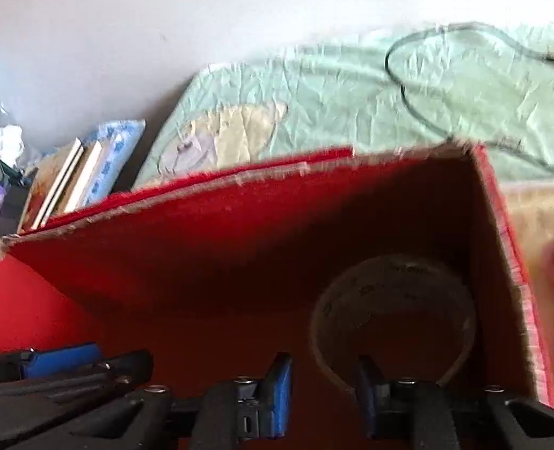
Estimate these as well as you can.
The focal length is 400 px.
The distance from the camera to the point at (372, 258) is 196 millimetres.
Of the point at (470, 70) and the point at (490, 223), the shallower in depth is the point at (490, 223).
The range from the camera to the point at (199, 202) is 175 millimetres.
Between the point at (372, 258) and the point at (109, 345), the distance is 211 millimetres.
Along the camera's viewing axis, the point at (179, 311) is 263 millimetres out.
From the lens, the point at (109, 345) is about 281 millimetres away.
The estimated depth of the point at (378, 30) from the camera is 460 millimetres.
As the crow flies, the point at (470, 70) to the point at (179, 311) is 355 millimetres.
